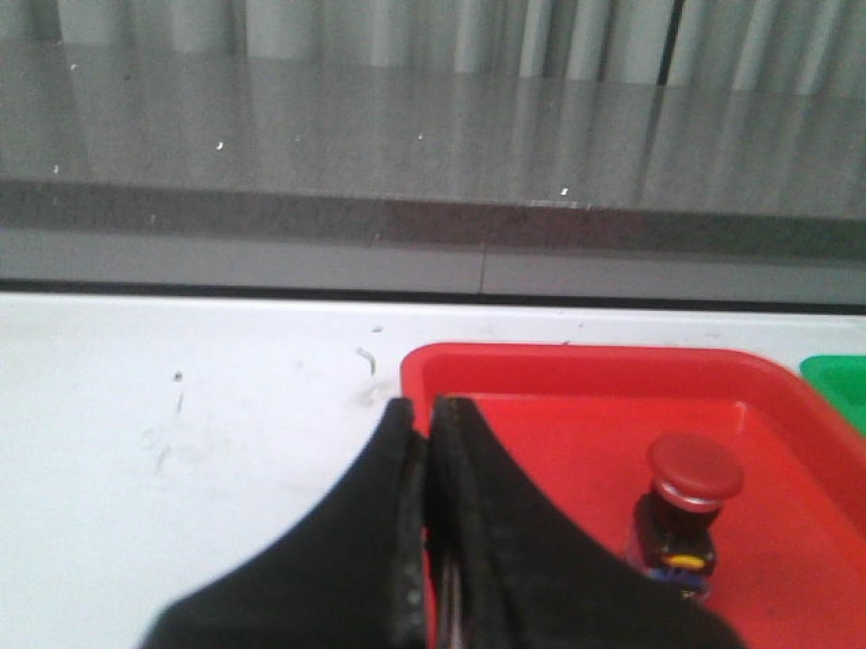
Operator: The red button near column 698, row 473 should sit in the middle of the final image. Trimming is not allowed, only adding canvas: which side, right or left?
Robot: right
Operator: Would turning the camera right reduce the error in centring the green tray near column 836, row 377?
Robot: yes
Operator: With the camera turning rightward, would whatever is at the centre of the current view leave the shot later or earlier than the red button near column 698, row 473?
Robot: earlier
